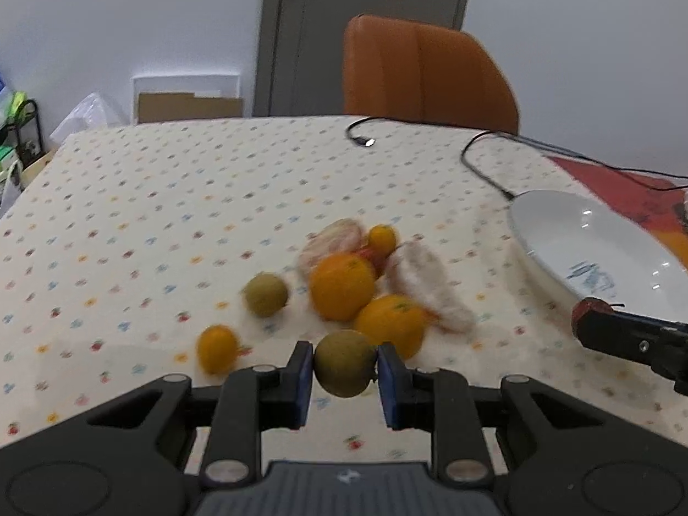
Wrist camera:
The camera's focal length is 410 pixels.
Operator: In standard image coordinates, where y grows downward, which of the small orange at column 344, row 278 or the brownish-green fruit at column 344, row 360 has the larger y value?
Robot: the brownish-green fruit
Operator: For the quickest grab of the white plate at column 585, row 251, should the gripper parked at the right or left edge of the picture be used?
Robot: right
